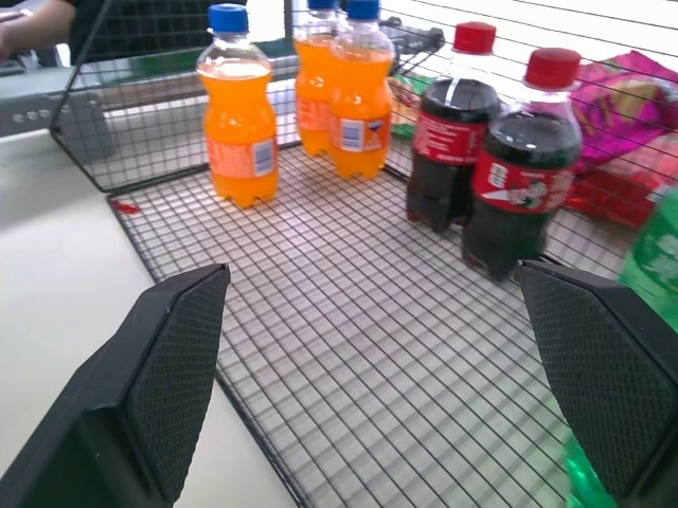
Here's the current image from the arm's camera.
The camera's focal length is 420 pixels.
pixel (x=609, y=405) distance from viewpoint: 7.0 centimeters.
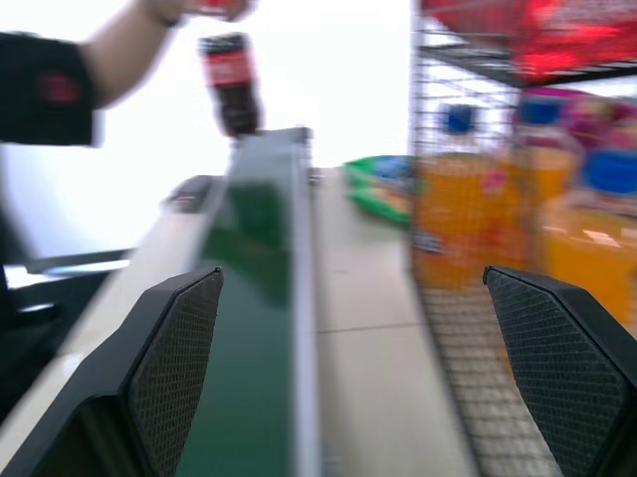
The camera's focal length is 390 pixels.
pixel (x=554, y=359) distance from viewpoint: 7.4 centimeters.
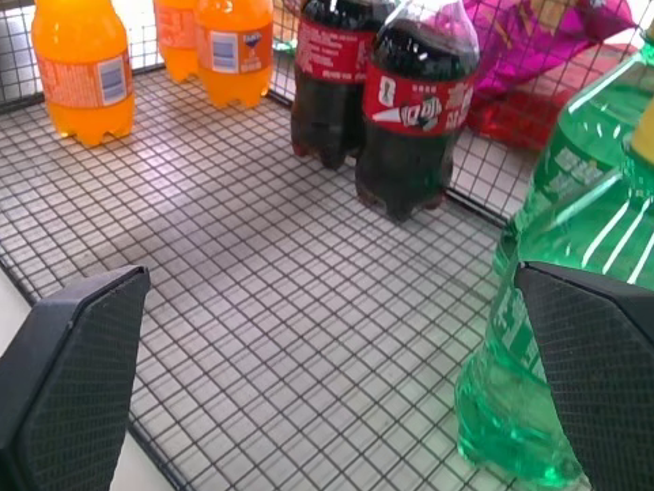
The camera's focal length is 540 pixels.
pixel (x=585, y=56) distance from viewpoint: 44.9 centimeters.
